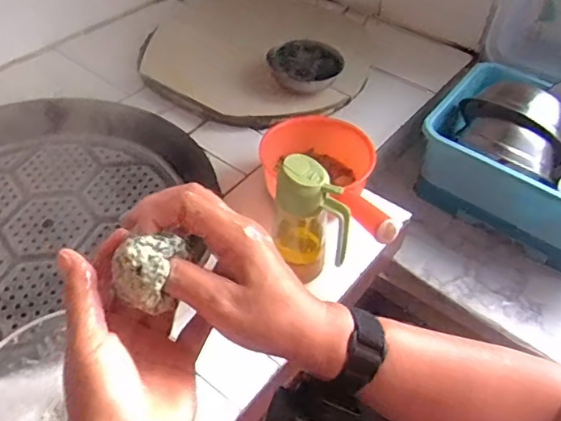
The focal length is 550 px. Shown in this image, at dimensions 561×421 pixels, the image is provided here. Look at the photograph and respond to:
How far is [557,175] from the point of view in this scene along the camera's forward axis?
980 millimetres

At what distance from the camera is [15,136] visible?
1009 mm

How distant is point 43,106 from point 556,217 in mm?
933

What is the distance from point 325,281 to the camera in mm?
772

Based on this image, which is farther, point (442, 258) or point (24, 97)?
point (24, 97)

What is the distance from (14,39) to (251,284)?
1.103m

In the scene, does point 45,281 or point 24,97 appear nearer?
point 45,281

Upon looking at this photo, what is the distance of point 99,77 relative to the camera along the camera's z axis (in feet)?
3.791

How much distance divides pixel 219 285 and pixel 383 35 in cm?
109.1

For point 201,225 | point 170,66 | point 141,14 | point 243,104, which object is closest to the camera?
point 201,225

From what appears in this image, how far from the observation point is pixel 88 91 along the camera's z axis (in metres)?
1.121

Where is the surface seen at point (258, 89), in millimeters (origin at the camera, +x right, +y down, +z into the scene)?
(-43, -236, 1067)

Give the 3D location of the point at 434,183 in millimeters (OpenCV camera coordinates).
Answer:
(288, -50, 1028)

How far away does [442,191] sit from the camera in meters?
1.029

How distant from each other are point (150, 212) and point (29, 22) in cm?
104.6

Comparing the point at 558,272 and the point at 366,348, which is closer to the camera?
the point at 366,348

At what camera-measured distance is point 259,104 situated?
1.045m

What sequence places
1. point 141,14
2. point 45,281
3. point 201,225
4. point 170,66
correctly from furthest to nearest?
1. point 141,14
2. point 170,66
3. point 45,281
4. point 201,225

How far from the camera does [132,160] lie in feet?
3.263

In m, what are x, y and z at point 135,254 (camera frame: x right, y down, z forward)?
(-0.086, 0.026, 0.327)

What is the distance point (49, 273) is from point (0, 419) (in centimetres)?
27.5

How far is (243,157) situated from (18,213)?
381 mm

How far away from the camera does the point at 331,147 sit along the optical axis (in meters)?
0.939
